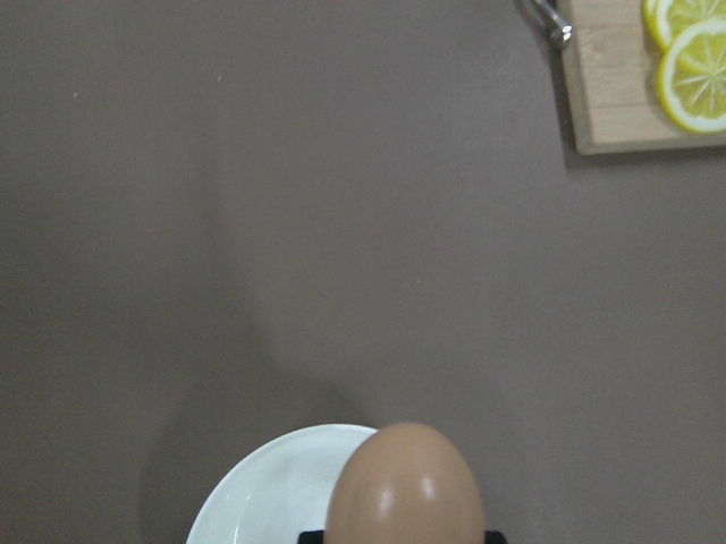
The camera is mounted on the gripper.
Input: I want to know how far the bowl at (266,499) is from the camera. Tell me briefly.
Output: 25.4 cm or so.
Input: If you measured from the camera, would the spot at (516,325) or the egg at (404,490) be closer? Tell me briefly.
Output: The egg at (404,490) is closer.
Input: Can you tell how far the spot at (165,117) is from the camera? Tell me briefly.
Output: Its depth is about 27.3 cm.
Input: depth from camera for the spot at (576,130)
Tell me briefly.
Output: 29.5 cm, roughly.
Input: What distance is the spot at (183,286) from the camera at? Tell me briefly.
Output: 26.4 cm, roughly.
Input: Depth of the spot at (576,67) from the viewer? Tell me briefly.
Output: About 29.0 cm.
Input: What is the depth value of the spot at (368,396)? Tell me briefly.
Output: It's 26.9 cm away.
Input: Estimate depth: the spot at (254,255). Tell me briefly.
Output: Depth: 27.0 cm.
